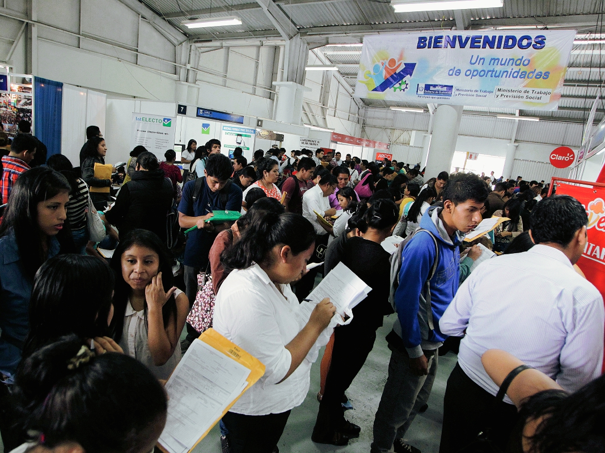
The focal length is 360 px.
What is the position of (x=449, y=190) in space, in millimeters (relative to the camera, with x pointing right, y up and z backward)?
(781, 192, -1945)

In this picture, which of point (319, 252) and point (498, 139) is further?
point (498, 139)

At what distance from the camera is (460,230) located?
1876mm

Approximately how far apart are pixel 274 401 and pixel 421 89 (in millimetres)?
6728

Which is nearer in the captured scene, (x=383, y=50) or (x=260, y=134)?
(x=383, y=50)

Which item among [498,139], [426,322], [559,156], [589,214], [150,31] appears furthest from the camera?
[498,139]

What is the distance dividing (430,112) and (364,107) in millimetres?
5072

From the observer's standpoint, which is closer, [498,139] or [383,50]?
[383,50]

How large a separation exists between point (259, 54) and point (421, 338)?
16735mm

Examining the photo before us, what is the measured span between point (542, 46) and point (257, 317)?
6.85 m

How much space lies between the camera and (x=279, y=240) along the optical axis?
122cm

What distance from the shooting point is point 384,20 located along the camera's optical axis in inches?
390

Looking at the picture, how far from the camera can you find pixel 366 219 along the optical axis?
199 centimetres

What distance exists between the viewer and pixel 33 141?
2967 millimetres

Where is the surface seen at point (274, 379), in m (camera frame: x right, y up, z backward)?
(-0.09, -0.48, -1.13)

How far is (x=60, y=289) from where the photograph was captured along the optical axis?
1.02 m

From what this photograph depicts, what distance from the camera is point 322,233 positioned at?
4033 millimetres

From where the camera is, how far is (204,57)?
14432mm

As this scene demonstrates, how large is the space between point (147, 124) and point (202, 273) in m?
6.22

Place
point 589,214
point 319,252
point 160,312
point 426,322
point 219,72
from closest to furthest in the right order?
point 160,312
point 426,322
point 589,214
point 319,252
point 219,72

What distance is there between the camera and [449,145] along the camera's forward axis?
30.6ft

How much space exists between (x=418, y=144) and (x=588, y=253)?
23.0 m

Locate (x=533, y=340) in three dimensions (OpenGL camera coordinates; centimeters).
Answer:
(80, -39, -127)
